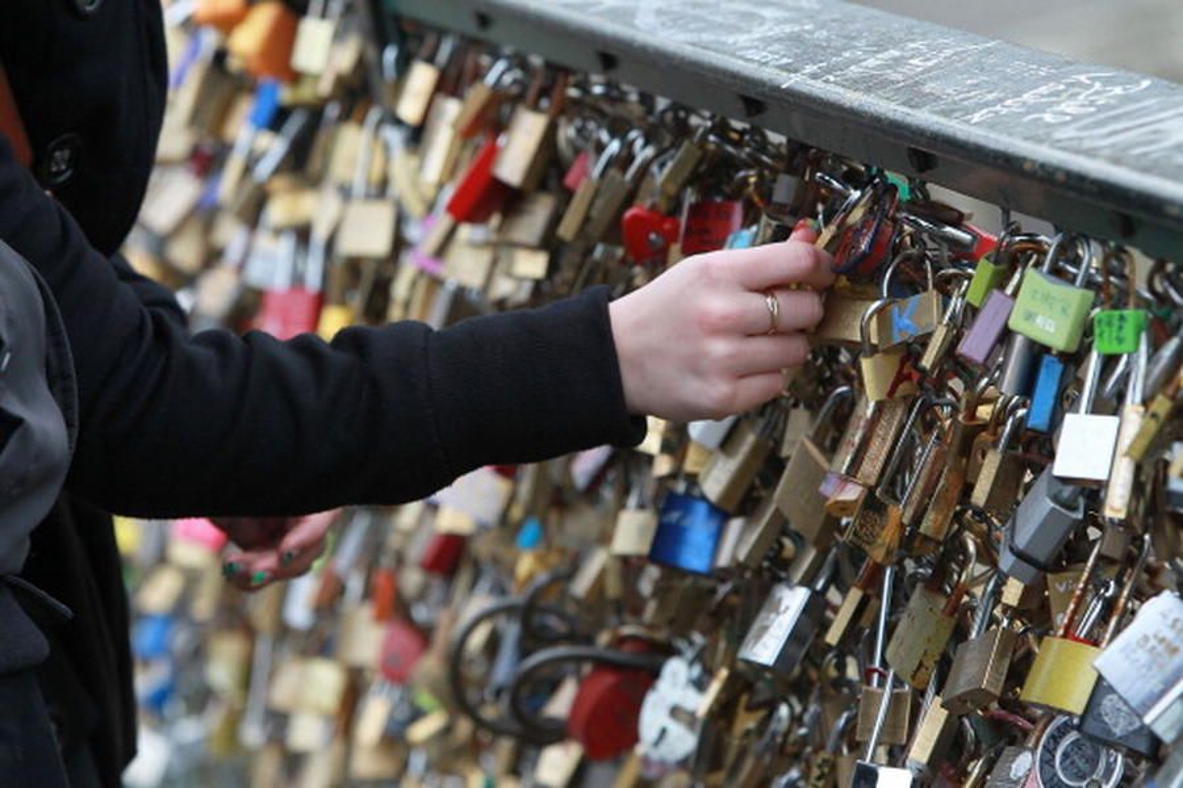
What is the distance between the camera and the red padlock located at x=610, y=707?
About 1.95 meters from the camera.

From where the camera sits, does the green padlock located at x=1054, y=301 lie nearer than the blue padlock located at x=688, y=533? Answer yes or no.
Yes.

How far is the padlock located at x=1127, y=439 from where the picture was taken?
Approximately 1.33 meters.

Distance, the padlock located at x=1127, y=439 to the small padlock located at x=1069, y=654?
About 0.11 meters apart.

Say how far the blue padlock located at x=688, y=533 is from the green padlock located at x=1054, y=301.
About 0.42 meters.

